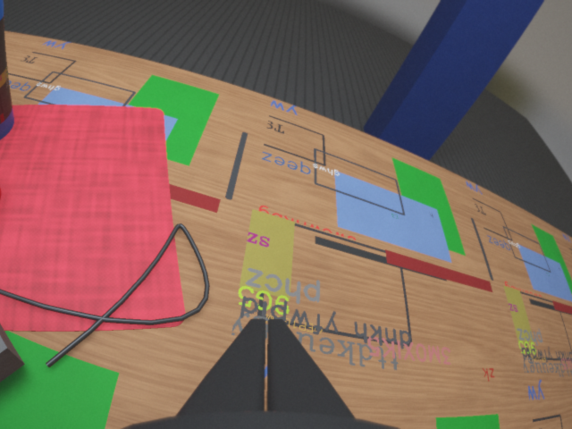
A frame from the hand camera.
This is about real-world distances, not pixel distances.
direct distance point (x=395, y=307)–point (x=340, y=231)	79mm
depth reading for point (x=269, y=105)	378mm
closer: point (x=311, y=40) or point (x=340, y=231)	point (x=340, y=231)
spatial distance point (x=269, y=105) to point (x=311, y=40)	2504mm
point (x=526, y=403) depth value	244mm
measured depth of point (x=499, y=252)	376mm
